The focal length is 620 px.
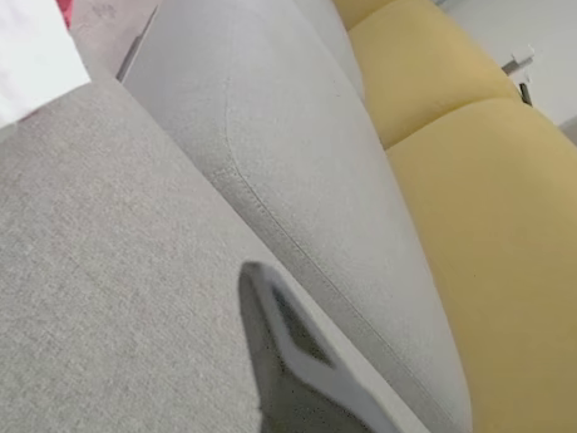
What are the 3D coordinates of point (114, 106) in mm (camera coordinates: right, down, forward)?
(-99, -65, 349)

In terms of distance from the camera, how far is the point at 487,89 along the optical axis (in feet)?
5.855

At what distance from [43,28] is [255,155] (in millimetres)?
487

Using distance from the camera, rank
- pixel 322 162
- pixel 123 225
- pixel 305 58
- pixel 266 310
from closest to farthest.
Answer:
pixel 266 310 < pixel 123 225 < pixel 322 162 < pixel 305 58

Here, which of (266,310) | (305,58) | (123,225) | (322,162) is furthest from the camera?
(305,58)

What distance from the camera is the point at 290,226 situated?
0.662 meters

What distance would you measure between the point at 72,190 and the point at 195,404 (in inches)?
4.08

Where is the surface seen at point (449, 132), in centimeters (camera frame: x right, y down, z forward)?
(37.8, -20.4, 166.8)

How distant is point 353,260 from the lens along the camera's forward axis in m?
0.733

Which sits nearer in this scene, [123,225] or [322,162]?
[123,225]

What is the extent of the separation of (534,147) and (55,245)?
1363 millimetres

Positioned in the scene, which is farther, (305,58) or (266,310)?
(305,58)

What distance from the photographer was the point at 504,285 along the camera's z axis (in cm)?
113.9

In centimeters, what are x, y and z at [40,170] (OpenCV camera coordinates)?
(-10.0, -2.0, 23.9)

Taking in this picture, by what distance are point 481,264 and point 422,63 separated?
3.366 feet

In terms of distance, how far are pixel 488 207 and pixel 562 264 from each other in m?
0.243

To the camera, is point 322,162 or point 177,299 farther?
point 322,162

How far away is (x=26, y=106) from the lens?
0.548 feet

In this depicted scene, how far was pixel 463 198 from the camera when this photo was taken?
1.400 meters

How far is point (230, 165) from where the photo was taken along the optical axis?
2.088 feet

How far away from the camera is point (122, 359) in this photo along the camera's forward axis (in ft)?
0.723

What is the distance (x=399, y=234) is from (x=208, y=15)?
47.2cm

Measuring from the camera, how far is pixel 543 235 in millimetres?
1187
